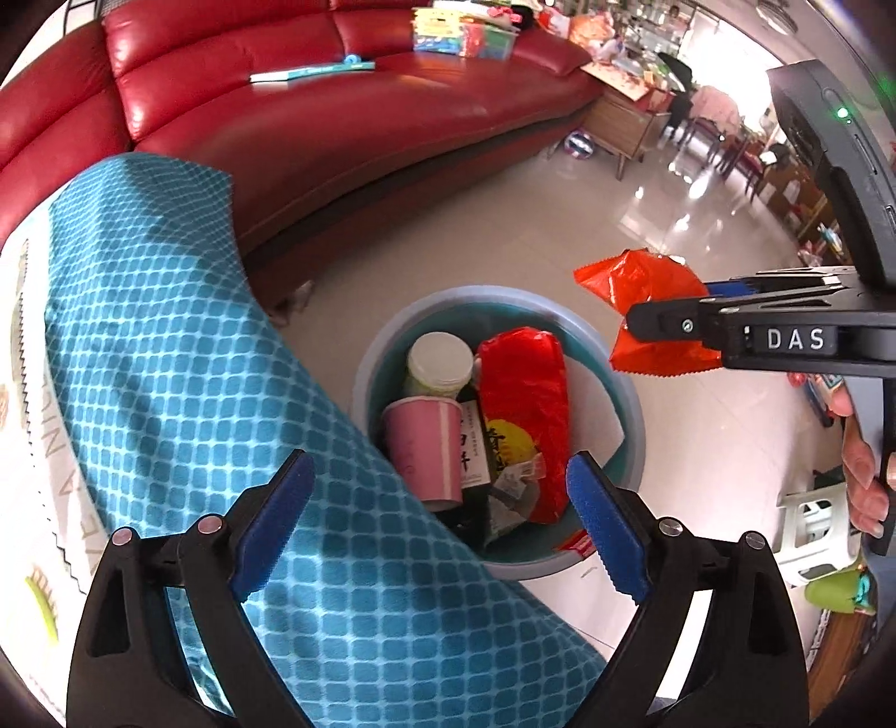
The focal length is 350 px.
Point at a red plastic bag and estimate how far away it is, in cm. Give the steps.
Position in the image: (524, 400)
Edge pixels: (488, 429), (569, 422)
Size in the image = √((569 − 488)² + (429 − 422)²) = 81 px
Real size ≈ 7.5 cm
Depth = focal length × real size ÷ size in the image = 350 × 7.5 ÷ 81 = 32.4 cm
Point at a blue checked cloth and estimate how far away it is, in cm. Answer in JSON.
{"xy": [381, 620], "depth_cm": 10.6}
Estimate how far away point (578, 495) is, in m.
0.100
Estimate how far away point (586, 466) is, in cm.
9.8
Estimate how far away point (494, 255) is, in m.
0.929
